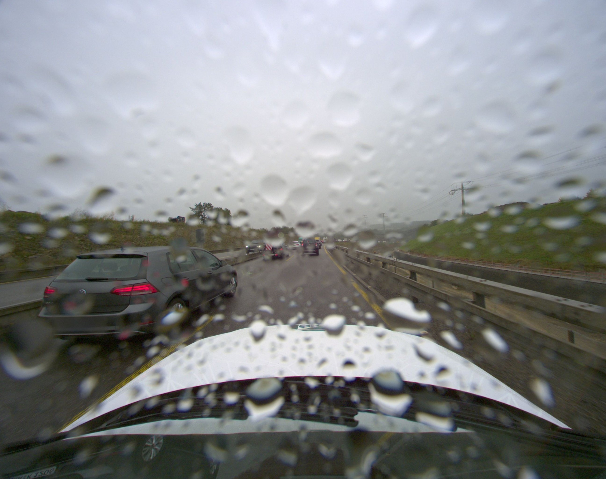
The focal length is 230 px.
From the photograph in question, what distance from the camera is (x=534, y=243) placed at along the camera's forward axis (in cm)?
5404

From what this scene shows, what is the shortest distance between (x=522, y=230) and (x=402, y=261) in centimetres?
8261

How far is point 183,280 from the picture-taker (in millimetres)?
3901

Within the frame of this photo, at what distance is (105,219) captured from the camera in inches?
1070

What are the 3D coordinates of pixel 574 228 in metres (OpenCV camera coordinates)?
(57.74, -2.14, 48.99)

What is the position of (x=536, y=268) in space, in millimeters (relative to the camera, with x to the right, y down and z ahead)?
(46783, 6106, 46210)

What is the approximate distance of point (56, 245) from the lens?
18.4 meters

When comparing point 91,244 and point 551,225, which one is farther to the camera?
point 551,225

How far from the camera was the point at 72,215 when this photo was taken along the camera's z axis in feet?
83.3

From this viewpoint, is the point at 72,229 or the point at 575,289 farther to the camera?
the point at 575,289

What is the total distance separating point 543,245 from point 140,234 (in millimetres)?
77677

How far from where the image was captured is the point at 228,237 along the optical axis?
57.2 meters

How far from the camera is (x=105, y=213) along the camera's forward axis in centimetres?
2786

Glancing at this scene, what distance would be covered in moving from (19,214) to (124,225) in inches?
358

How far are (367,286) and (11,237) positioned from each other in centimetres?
2515

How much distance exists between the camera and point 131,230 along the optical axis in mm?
29412

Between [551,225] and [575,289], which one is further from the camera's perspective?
[551,225]

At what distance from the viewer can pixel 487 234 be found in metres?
78.4

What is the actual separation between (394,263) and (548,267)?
58370mm

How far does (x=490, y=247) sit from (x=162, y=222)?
8550 cm

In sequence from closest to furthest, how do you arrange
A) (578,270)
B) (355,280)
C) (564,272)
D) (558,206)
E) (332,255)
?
(355,280)
(332,255)
(578,270)
(564,272)
(558,206)

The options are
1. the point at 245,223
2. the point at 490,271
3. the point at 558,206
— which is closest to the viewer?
the point at 245,223

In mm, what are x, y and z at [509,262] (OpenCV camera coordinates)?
(47832, 5687, 53715)
